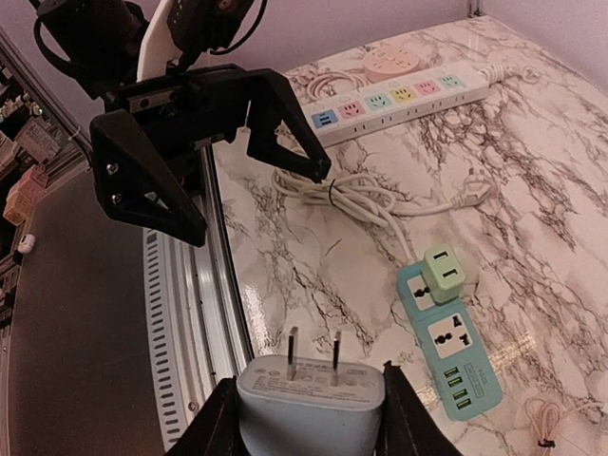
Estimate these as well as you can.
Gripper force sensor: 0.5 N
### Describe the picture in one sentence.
A gripper holds a white plug with two metal prongs over a marble-patterned table with power strips and a bundled white cord, while another black robot gripper is at the upper left.

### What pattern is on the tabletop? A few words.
Marble-like veins

### Guess how far the plug located at (311, 399) is from the lens.
3.0 in, roughly.

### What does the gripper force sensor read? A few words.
0.5 N

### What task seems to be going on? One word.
Plugging

